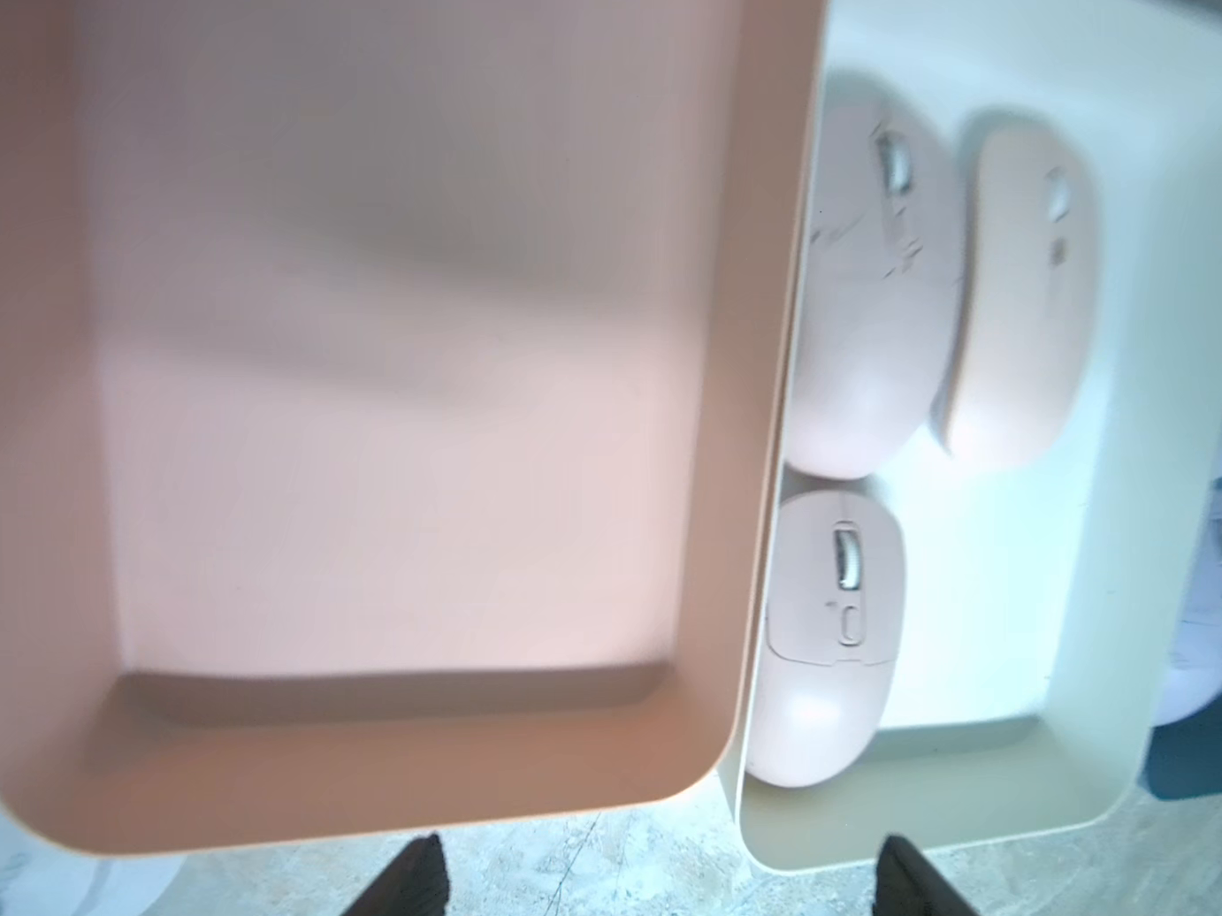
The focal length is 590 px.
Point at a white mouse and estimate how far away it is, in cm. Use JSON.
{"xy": [836, 568], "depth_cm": 20.7}
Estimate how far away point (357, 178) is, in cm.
16.4
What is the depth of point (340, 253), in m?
0.167
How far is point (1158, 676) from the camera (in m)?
0.245
